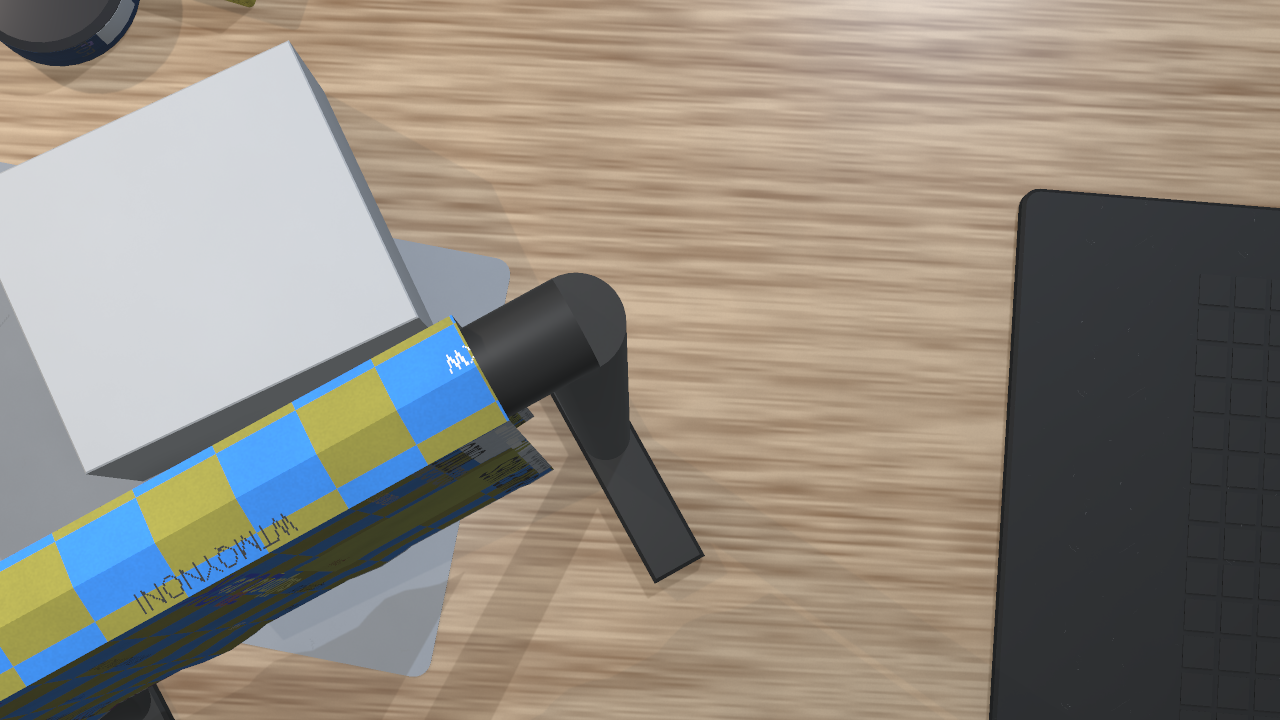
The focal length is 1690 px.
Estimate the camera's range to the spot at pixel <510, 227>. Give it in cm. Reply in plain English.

From the lens, the spot at pixel <510, 227> is about 90.9 cm away.

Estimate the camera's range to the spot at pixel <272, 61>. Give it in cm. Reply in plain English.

From the lens, the spot at pixel <272, 61> is about 82.0 cm away.

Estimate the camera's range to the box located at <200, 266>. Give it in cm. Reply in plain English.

From the lens, the box located at <200, 266> is about 80.9 cm away.

